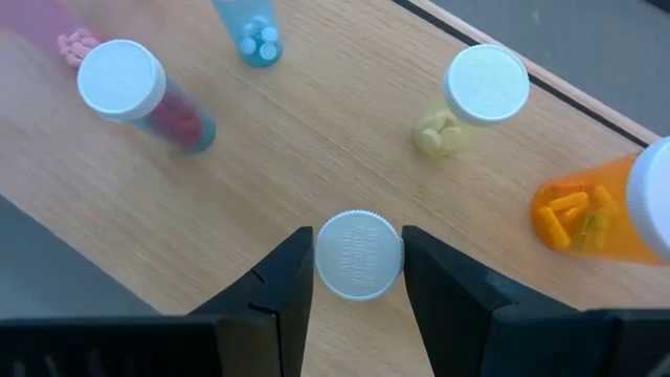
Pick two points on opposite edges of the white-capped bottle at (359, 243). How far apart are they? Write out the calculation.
Physical size ≈ 2.5 cm
Opposite edges: (359, 209), (359, 300)
Size in pixels = 300 - 209 = 91 px
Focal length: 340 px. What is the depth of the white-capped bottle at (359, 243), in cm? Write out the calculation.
Distance = focal length · physical size / size in pixels = 340 · 2.5 / 91 = 9.3 cm
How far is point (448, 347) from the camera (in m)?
0.074
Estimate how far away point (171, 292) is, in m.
0.159
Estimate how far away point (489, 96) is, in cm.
10.7
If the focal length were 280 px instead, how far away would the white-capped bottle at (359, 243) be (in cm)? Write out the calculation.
Distance = focal length · physical size / size in pixels = 280 · 2.5 / 91 = 7.7 cm
